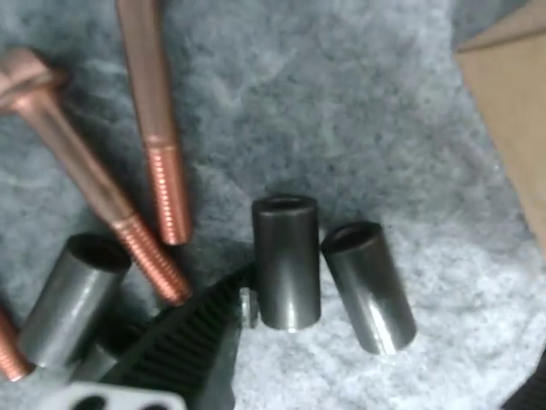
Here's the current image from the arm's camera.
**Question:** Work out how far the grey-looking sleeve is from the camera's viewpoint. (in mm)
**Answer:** Approximately 93mm

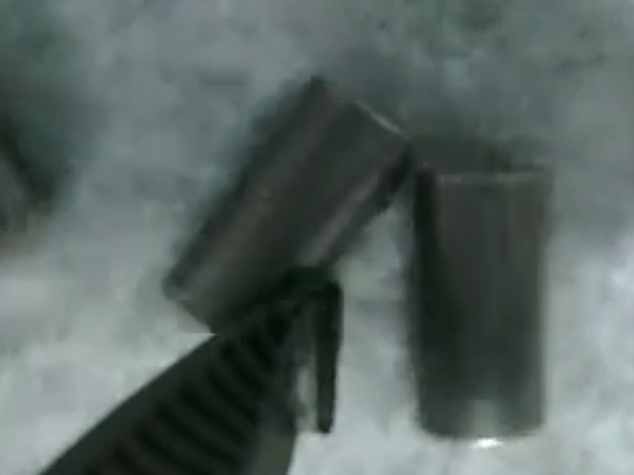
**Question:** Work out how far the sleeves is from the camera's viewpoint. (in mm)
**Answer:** Approximately 117mm

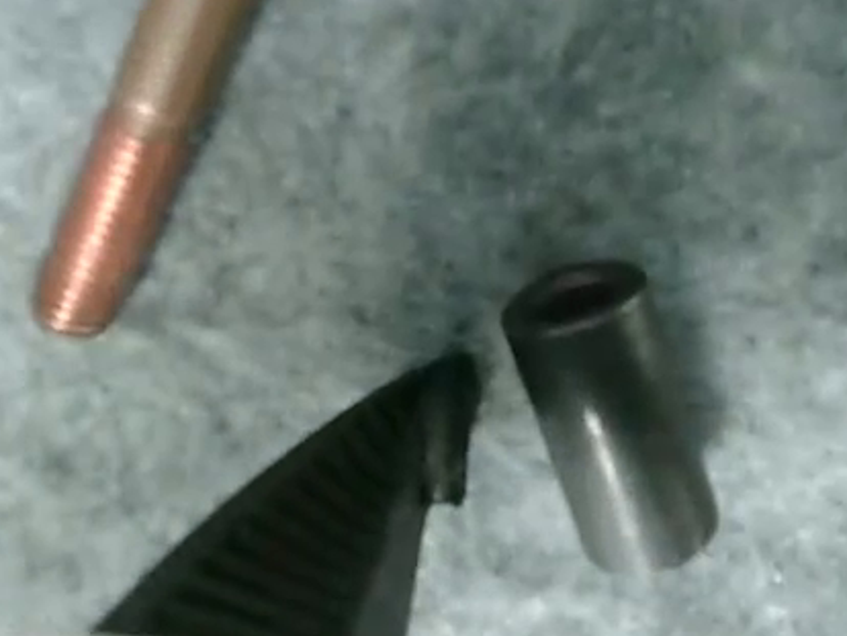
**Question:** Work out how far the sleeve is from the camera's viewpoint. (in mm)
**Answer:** Approximately 98mm

